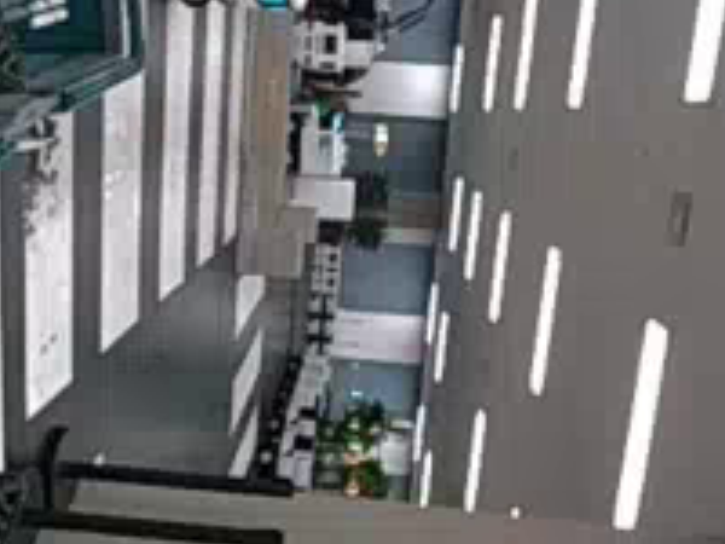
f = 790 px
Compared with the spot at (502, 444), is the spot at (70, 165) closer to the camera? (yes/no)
Yes.

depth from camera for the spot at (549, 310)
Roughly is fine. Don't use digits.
Six hundred fifty-nine centimetres.

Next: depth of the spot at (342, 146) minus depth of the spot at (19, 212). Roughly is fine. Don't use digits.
Seven hundred eighteen centimetres.

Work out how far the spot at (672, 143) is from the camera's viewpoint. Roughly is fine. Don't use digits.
Four hundred forty-one centimetres.

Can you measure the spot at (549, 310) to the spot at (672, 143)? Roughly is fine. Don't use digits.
Two hundred forty-one centimetres.

